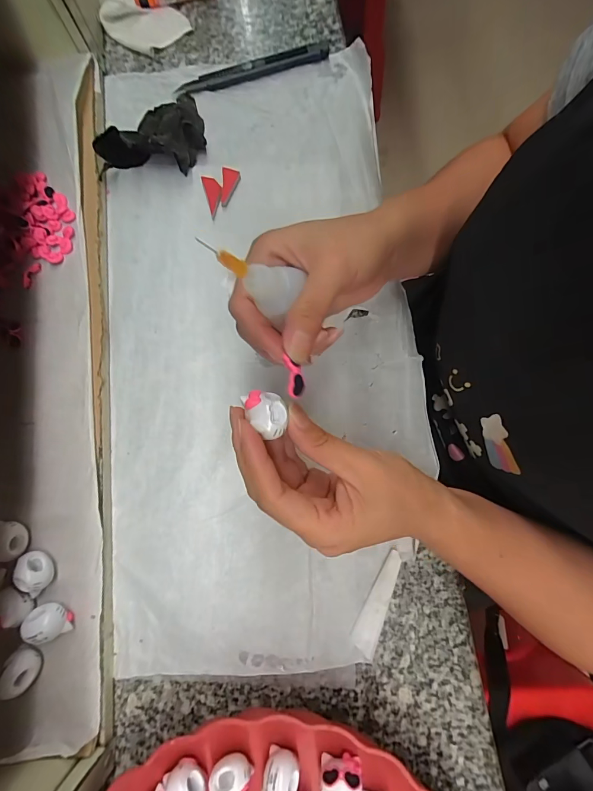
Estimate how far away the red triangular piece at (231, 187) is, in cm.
31.3
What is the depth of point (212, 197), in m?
0.308
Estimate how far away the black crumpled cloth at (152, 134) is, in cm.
30.8
